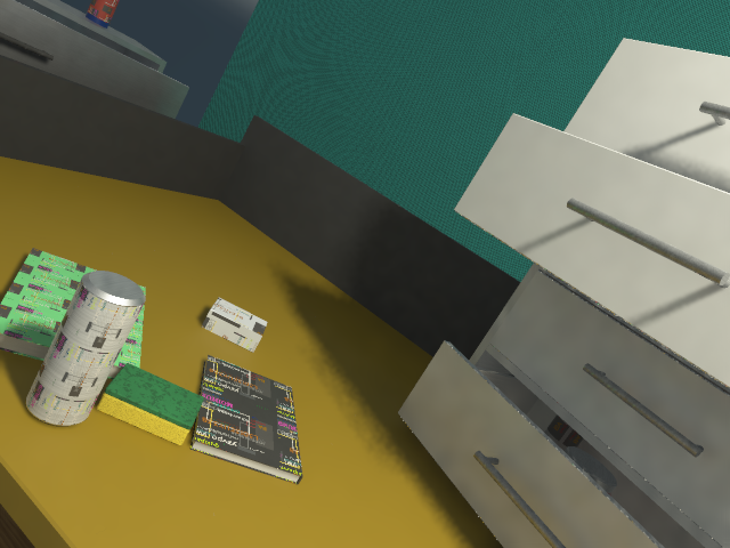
* **range to the sponge located at (151, 403):** 529 millimetres
* **depth at the can located at (84, 348):** 453 millimetres
* **point (501, 499) camera range:** 671 millimetres
* **closest to lens, the box located at (235, 324) or the book located at (248, 421):** the book
* **range the box located at (235, 324) to the book located at (248, 421):** 200 millimetres
* **camera-to-point (413, 425) distance:** 804 millimetres
* **distance camera to point (107, 102):** 1060 millimetres
